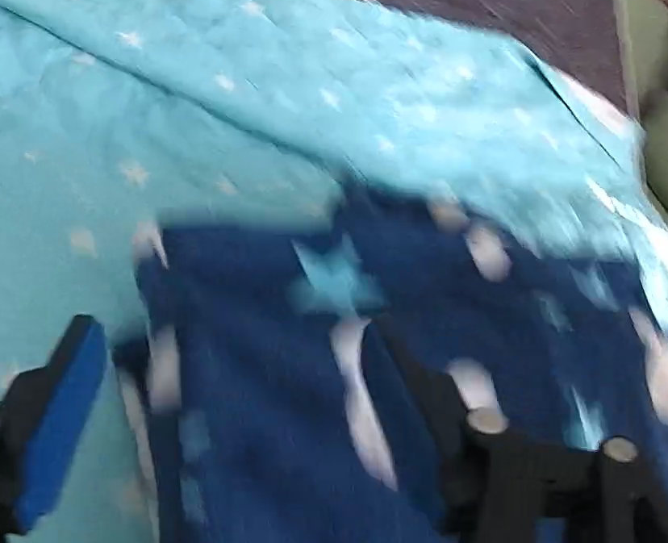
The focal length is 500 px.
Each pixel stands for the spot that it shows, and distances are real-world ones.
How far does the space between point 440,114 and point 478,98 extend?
0.100 meters

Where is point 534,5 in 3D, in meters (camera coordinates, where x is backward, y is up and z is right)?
(-0.788, 0.472, 0.403)

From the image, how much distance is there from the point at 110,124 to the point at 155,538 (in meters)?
0.375

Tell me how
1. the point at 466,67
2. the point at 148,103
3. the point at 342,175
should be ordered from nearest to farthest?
the point at 148,103 → the point at 342,175 → the point at 466,67

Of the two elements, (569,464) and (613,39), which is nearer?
(569,464)

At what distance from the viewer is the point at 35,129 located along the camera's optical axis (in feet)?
1.271

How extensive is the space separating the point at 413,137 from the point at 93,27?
0.394 m

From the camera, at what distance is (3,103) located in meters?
0.383

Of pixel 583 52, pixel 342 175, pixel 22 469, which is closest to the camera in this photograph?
pixel 22 469

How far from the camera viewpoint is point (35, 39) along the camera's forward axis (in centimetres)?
41.3

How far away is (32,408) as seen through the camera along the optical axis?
0.073m

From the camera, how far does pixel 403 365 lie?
0.101 meters

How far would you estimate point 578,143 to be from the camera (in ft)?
2.609

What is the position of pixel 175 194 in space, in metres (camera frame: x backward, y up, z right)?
(-0.395, 0.064, -0.131)

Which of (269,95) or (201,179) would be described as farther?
(269,95)

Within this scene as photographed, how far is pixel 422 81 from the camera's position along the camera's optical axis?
2.011ft

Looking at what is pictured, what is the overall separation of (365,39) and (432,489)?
602 mm

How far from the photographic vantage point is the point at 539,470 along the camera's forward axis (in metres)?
0.076

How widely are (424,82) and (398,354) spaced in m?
0.584

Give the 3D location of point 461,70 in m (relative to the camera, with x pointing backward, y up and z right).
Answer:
(-0.664, 0.280, 0.194)

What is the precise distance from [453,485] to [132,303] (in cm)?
23.7

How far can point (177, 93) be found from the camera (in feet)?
1.521
